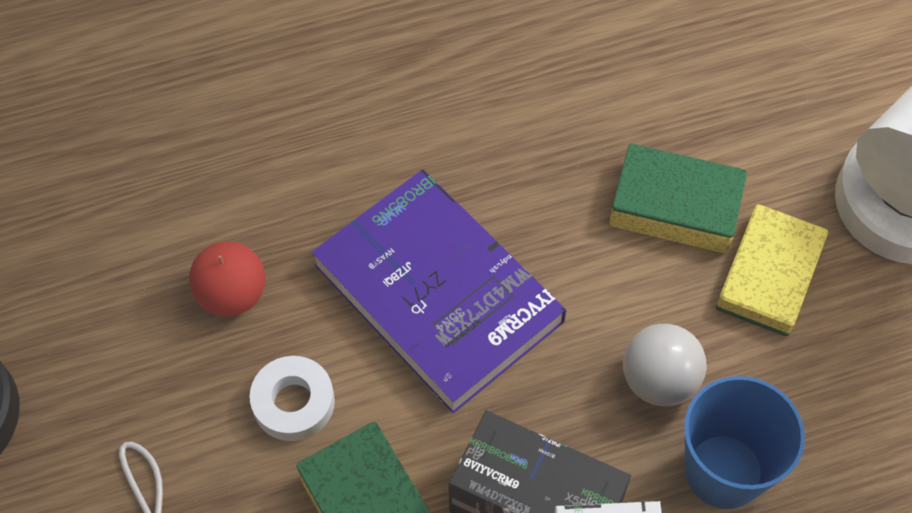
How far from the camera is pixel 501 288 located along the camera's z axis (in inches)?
45.24

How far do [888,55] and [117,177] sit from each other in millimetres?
726

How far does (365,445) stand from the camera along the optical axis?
1075 mm

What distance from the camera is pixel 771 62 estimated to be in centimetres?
128.8

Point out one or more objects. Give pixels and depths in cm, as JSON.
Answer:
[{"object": "book", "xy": [439, 289], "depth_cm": 114.9}, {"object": "cup", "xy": [740, 440], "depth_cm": 110.7}]

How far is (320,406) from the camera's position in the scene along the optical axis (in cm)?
110.8

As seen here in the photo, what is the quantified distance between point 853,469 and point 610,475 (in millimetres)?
218

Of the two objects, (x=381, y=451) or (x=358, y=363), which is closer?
(x=381, y=451)

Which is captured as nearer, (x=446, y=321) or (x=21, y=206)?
(x=446, y=321)

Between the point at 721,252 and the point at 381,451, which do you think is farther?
the point at 721,252

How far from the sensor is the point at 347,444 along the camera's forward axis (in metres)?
1.075

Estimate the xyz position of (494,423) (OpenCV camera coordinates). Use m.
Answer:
(0.030, 0.128, 1.044)

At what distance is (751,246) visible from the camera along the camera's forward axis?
1168 millimetres

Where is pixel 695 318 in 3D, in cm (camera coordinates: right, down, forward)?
(20.3, 5.2, 116.4)

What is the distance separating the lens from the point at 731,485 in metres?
1.000

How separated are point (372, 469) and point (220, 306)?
0.190 m

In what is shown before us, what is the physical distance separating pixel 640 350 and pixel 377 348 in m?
0.222

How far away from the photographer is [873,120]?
1.257m
